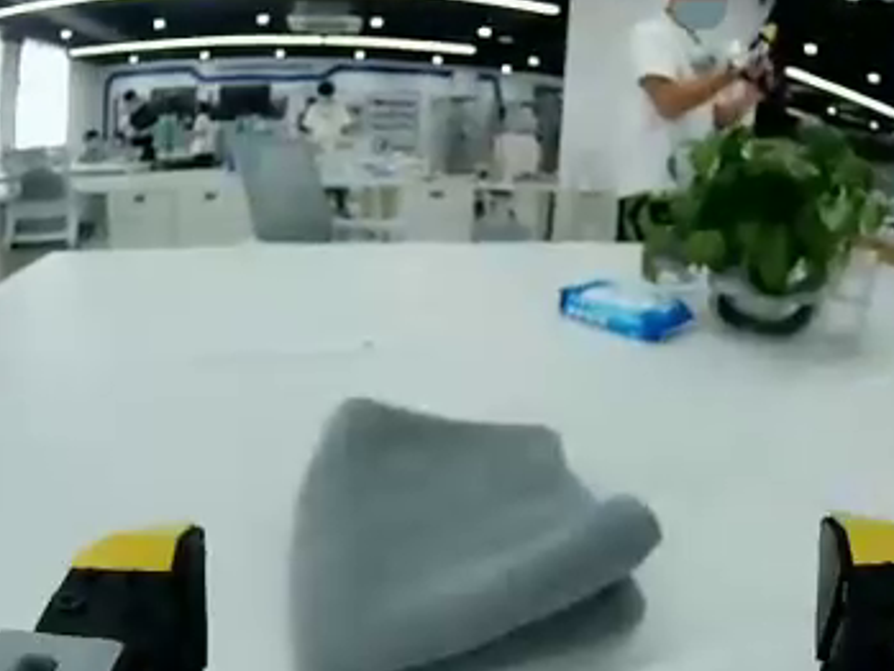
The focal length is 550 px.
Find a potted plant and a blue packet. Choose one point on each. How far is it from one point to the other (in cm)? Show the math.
Potted plant: at (769, 213), depth ≈ 65.0 cm
Blue packet: at (639, 313), depth ≈ 68.5 cm
Gap across the image ≈ 22.0 cm
Depth gap = 68.5 − 65.0 = 3.5 cm
Distance = √(gap across the image² + depth gap²) = √(22.0² + 3.5²) = 22.3 cm
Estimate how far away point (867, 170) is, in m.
0.659
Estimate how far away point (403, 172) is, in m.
3.126
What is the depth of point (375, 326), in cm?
65.5
